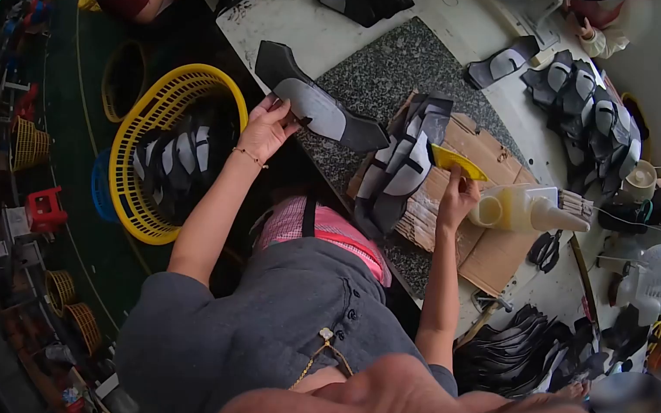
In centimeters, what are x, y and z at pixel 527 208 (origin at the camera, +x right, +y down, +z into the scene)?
(39.7, 1.0, 43.3)

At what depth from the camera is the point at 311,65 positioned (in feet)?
1.801

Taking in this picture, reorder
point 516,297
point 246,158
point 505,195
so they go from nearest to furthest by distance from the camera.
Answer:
point 246,158, point 505,195, point 516,297

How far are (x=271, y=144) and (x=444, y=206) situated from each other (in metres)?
0.312

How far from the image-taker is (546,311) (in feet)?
1.817

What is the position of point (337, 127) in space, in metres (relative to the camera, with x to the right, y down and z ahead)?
(0.011, -0.133, 0.439)

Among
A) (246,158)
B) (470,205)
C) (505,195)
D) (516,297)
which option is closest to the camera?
(246,158)

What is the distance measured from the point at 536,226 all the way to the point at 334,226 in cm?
41.2

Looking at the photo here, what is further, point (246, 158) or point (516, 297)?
point (516, 297)

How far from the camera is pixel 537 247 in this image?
21.14 inches

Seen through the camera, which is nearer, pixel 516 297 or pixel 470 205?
pixel 470 205

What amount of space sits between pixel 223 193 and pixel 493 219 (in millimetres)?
527

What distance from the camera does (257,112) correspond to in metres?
0.406

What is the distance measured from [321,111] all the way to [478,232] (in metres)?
0.450

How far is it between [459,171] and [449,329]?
0.275 m

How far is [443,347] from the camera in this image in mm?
353

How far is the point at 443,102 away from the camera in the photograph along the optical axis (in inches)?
20.39

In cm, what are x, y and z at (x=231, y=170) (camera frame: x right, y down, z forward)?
(-14.7, -5.1, 37.5)

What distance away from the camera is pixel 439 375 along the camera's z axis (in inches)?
10.86

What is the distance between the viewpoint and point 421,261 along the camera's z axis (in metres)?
0.585

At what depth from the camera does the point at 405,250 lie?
23.21 inches

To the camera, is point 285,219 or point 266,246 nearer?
point 266,246

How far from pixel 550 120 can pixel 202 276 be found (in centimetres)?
83.4
